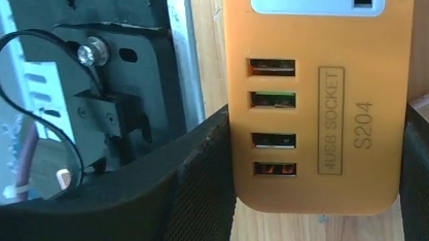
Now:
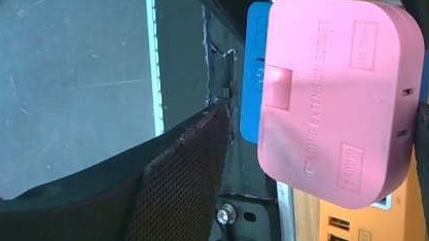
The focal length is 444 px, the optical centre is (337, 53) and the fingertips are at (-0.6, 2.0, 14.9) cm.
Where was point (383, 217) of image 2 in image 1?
[365, 33]
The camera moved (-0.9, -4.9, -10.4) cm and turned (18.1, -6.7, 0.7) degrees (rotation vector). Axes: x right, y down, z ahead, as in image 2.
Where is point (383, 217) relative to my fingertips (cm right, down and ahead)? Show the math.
In image 1: (365, 33)
Lens distortion: small
Without the rotation = (365, 33) rotated by (-18.1, 6.7, -0.7) degrees = (421, 177)
Shift in y = 177 - 217 = -40 px
Pixels from centre = 177 - 53 = 124 px
Depth = (focal length * move down - pixels from centre * move ahead) / shift = (444 * (-4.9) - 124 * (-10.4)) / (-40) = (-2175.6 - (-1289.6)) / (-40) = -886 / (-40) = 22.1 cm
Right of the camera = (x - centre x) * depth / focal length = (383 - 337) * 22.1 / 444 = 2.3 cm
Down from the camera = (y - centre y) * depth / focal length = (217 - 53) * 22.1 / 444 = 8.2 cm
From the fingertips = (right, down, depth) - fingertips = (2.3, 8.2, 22.1) - (-0.6, 2.0, 14.9) = (2.9, 6.2, 7.2) cm
Would closing now pinch that exact spot? no
